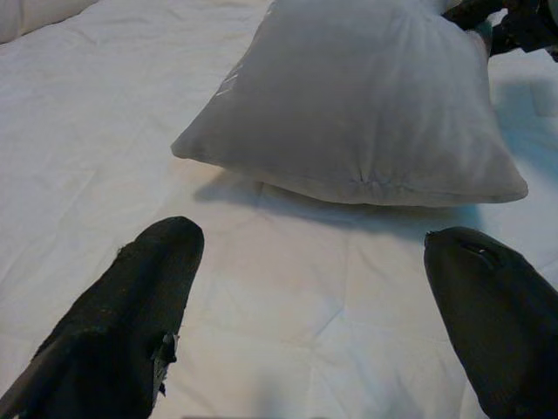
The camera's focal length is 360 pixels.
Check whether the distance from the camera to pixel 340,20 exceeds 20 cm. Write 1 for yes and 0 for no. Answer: 1
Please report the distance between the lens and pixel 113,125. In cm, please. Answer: about 49.1 cm
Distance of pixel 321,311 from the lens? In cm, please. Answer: about 27.0 cm
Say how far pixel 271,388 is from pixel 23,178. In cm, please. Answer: about 41.2 cm
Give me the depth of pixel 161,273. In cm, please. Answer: about 7.3 cm
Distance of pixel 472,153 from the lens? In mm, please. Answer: about 221 mm
